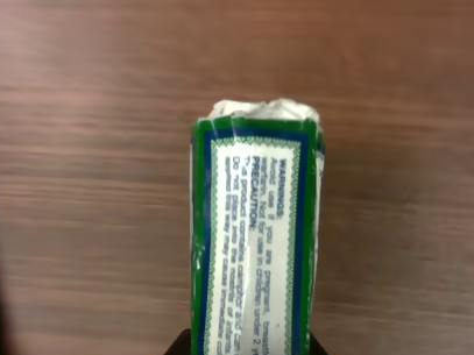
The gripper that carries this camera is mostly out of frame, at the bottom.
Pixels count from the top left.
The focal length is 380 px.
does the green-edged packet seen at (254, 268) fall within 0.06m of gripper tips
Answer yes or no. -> Yes.
